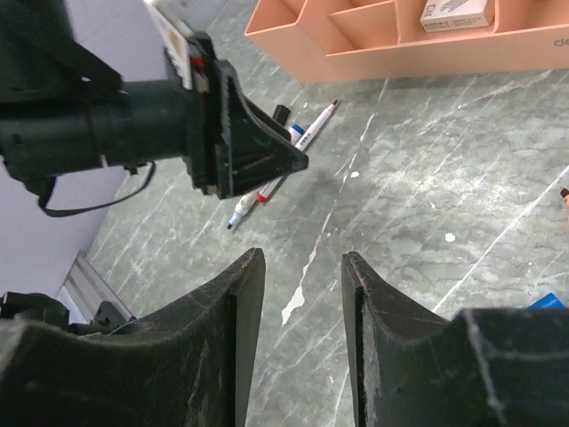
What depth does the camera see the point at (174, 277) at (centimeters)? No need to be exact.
50 centimeters
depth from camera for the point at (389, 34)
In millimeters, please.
347 millimeters
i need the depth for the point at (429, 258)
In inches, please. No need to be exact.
11 inches
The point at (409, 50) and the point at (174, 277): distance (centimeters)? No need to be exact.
37 centimeters
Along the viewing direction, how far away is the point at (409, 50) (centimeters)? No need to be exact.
31 centimeters
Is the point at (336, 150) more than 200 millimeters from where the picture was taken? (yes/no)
Yes
